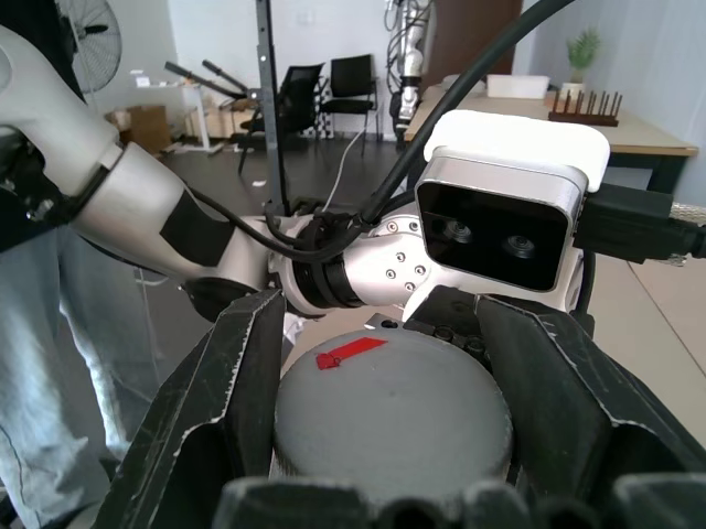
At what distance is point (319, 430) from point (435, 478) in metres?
0.021

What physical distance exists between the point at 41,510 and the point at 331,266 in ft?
3.173

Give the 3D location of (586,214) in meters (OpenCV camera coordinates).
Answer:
(0.067, -0.014, 0.124)

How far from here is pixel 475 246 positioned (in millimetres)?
134

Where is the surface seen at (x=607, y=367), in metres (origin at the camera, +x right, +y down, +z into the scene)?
(0.040, 0.016, 0.067)

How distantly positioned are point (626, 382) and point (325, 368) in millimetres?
53

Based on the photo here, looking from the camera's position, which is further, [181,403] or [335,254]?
[335,254]

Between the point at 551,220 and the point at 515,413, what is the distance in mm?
52

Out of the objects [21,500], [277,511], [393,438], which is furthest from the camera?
[21,500]

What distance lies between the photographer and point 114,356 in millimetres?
918

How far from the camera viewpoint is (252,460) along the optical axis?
70mm

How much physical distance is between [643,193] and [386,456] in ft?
0.341

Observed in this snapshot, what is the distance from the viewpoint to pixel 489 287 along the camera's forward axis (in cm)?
16.0

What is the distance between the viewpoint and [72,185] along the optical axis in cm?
23.5

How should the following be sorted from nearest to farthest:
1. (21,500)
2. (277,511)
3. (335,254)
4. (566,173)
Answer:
(277,511) → (566,173) → (335,254) → (21,500)

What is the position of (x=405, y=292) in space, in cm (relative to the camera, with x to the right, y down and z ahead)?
(3.3, 1.6, 25.6)

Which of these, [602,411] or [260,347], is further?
[260,347]

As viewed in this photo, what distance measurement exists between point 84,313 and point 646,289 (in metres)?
0.965

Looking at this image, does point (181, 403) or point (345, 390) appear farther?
point (345, 390)

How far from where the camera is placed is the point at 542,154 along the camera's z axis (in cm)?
11.8

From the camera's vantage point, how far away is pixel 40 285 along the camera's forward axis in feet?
2.573

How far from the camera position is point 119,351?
3.017 feet

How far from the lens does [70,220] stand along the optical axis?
24.0 centimetres
